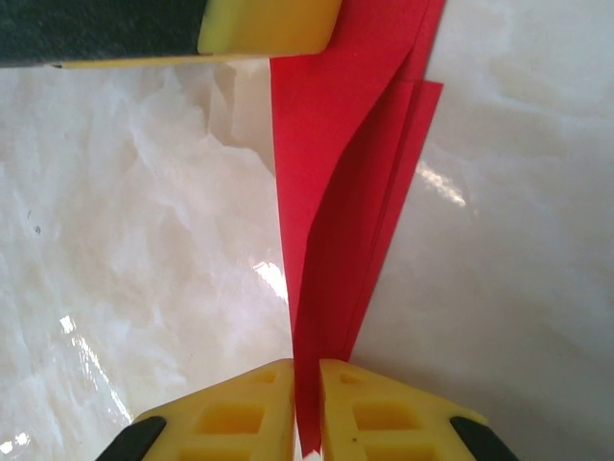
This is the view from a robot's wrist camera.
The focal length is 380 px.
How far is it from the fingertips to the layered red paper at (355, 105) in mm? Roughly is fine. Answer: 66 mm
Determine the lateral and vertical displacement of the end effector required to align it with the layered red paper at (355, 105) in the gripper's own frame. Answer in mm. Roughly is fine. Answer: right: 10 mm; up: 62 mm
